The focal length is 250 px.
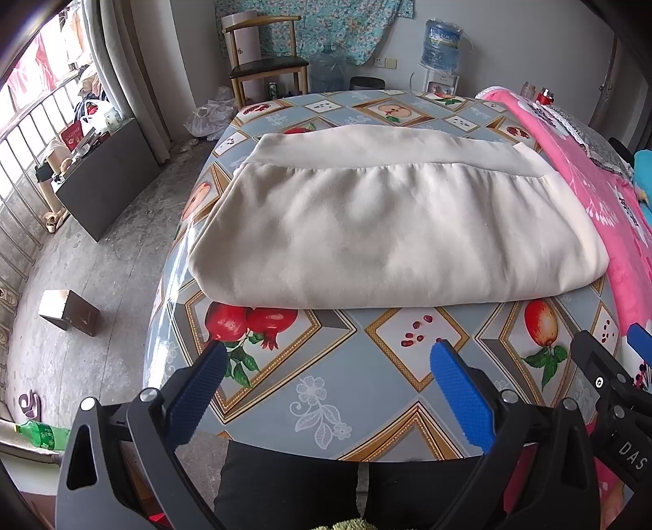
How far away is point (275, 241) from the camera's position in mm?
213

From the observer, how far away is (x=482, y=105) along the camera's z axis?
42.8cm

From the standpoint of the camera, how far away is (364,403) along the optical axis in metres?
0.163

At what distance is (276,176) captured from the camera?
0.250 m

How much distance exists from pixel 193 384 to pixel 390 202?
0.217m

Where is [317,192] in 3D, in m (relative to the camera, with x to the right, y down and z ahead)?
(-0.008, -0.080, 0.235)

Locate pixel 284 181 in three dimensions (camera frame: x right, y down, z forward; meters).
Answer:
(-0.044, -0.098, 0.250)

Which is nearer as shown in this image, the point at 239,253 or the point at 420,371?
the point at 420,371

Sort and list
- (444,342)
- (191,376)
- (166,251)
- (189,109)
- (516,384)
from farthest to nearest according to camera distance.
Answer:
(189,109) → (166,251) → (516,384) → (444,342) → (191,376)

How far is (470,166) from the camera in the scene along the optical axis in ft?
0.774

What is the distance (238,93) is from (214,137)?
373mm

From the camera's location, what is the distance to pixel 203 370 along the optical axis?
85 millimetres

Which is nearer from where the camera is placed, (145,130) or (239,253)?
(239,253)

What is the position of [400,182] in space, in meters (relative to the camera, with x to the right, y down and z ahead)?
(0.076, -0.095, 0.237)

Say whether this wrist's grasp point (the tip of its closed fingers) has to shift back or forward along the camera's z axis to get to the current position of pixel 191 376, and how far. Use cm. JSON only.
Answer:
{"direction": "back", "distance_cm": 5.3}

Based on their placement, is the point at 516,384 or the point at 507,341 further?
the point at 507,341

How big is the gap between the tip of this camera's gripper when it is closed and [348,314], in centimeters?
7.2

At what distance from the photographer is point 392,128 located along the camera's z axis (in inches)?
10.94

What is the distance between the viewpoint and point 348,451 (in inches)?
5.92

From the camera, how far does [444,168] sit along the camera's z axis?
0.234 meters

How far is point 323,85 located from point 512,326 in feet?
5.776

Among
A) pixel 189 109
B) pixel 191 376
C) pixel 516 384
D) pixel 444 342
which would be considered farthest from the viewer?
pixel 189 109

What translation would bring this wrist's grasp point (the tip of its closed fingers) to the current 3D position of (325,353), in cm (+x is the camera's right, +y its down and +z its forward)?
(0.0, 2.5, 5.3)

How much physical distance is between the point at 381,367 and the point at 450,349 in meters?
0.089

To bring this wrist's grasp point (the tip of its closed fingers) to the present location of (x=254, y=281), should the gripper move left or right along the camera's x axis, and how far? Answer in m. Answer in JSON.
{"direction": "left", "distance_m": 0.054}

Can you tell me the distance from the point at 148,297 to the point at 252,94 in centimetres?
144.0

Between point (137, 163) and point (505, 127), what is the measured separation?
152.0 cm
